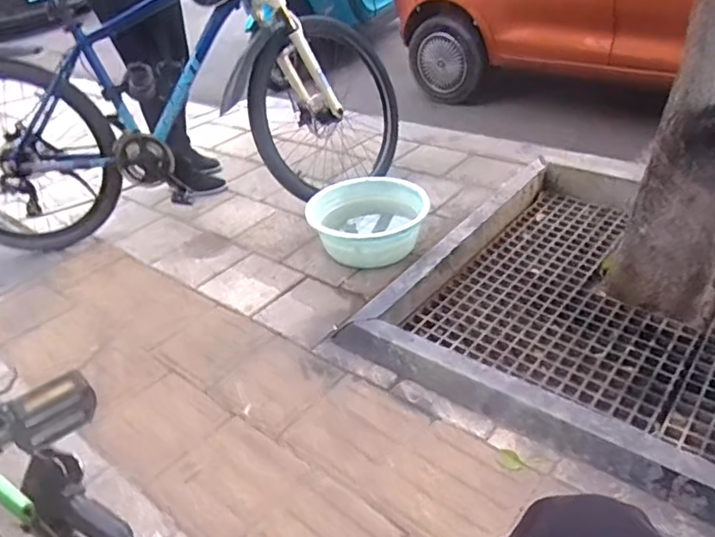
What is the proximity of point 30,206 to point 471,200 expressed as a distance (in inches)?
58.51

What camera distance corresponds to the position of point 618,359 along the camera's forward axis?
141.6 centimetres

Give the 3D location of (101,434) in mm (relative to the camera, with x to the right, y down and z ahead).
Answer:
(-582, 378, 1302)

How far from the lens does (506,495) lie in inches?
43.00

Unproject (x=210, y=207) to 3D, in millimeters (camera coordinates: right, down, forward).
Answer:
(-542, -226, 2115)

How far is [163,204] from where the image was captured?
2161mm

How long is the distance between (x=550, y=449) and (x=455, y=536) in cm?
27.4

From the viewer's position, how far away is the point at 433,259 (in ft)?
5.545

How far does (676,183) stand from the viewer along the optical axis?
4.327 feet

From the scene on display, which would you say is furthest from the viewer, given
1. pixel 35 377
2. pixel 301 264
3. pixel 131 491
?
pixel 301 264

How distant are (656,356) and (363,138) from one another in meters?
1.202

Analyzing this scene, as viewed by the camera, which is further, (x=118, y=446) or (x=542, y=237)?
(x=542, y=237)

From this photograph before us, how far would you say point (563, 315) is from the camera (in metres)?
1.566

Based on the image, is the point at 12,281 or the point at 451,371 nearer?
the point at 451,371

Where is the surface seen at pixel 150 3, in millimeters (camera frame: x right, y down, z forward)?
(-656, -840, 1810)

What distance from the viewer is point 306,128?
1982 mm

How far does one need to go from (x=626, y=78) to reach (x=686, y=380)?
1.640 metres

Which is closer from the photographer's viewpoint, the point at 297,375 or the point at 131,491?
the point at 131,491

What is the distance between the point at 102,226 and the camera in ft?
6.737

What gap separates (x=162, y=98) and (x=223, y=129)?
95.3 centimetres

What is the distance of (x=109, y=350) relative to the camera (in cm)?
151.5

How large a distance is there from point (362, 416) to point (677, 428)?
68.6 cm

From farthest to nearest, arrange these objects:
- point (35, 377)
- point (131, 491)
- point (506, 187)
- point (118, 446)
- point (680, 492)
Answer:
point (506, 187)
point (35, 377)
point (118, 446)
point (131, 491)
point (680, 492)
